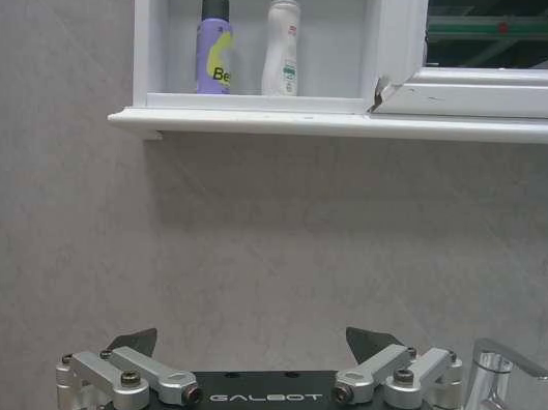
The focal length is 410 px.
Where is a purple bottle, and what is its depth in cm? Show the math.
Location: (214, 37)
Edges: (196, 44), (232, 46)
Apparent size = √((232 − 196)² + (46 − 44)²) = 36 px
Physical size ≈ 4.5 cm
Distance = focal length × physical size / apparent size = 410 × 4.5 / 36 = 51.2 cm
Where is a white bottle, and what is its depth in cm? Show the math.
Location: (279, 77)
Edges: (268, 41), (296, 42)
Apparent size = √((296 − 268)² + (42 − 41)²) = 28 px
Physical size ≈ 3.5 cm
Distance = focal length × physical size / apparent size = 410 × 3.5 / 28 = 51.2 cm
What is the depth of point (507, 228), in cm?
55.9
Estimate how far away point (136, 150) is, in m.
0.59
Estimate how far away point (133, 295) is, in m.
0.62
